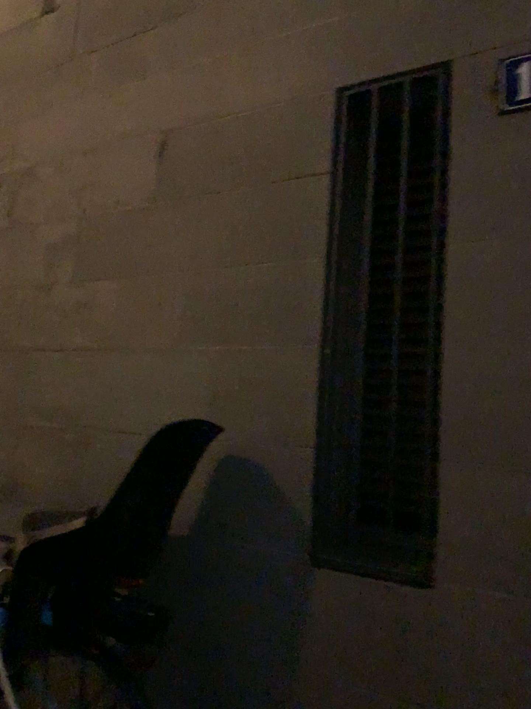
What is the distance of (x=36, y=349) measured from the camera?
2393mm

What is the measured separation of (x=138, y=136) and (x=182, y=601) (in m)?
1.68

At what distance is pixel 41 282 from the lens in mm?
2441

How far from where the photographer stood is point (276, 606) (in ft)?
5.50

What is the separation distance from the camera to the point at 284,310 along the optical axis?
182cm

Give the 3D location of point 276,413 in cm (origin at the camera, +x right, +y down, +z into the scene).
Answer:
(4, 20, 178)

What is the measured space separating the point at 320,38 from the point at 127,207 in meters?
0.91

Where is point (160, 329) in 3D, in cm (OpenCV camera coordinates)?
(-36, -6, 206)

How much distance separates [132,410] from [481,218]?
1.29 meters

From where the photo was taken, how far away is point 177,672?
1.79m

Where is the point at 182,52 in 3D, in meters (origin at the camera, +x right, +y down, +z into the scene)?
(-0.31, -1.10, 2.21)

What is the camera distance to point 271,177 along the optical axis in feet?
6.32

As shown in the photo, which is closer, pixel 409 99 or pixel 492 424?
pixel 492 424

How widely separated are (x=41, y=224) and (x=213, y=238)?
3.03 feet

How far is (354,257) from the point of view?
1.95 m

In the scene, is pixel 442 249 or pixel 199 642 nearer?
pixel 442 249

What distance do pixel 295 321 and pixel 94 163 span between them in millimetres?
1184

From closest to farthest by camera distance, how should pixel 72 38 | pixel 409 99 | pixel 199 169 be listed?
pixel 409 99 → pixel 199 169 → pixel 72 38

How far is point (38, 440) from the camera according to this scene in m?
2.29

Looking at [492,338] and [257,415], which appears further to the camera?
[257,415]

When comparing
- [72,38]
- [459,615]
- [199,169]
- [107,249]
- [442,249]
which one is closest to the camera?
[459,615]

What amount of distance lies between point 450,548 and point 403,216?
1060 millimetres

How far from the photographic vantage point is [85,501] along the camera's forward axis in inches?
83.4
